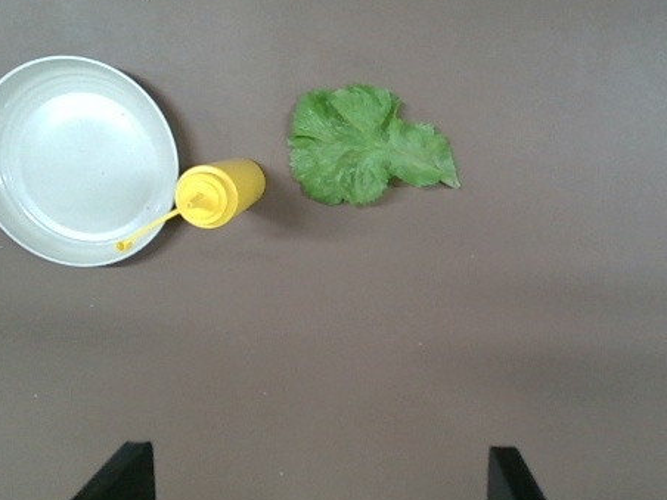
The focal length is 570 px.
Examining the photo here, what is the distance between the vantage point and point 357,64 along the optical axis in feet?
1.77

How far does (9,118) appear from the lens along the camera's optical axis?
1.829 ft

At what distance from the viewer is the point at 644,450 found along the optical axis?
59.9cm

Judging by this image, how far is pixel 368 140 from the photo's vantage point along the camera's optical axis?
540 millimetres

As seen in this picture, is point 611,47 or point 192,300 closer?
point 611,47

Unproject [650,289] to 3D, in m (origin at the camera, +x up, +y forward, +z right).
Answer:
(-0.041, 0.565, 0.324)

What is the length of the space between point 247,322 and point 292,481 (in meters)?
0.19

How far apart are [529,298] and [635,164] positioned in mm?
167

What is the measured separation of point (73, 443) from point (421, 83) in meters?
0.53

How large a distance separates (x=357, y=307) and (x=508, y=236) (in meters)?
0.17

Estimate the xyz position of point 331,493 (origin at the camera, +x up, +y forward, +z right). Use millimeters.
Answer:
(-270, 631, -2)

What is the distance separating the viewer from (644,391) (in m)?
0.59

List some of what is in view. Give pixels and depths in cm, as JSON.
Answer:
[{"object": "yellow squeeze bottle", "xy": [220, 195], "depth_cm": 42.4}, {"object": "beige plate", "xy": [67, 161], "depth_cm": 57.0}, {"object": "green lettuce leaf", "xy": [368, 146], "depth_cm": 54.1}]

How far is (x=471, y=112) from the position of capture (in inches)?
21.37

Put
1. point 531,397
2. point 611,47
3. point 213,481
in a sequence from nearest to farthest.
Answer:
point 611,47 → point 531,397 → point 213,481

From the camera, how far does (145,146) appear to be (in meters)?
0.56

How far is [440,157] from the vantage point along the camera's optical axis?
54.6 cm
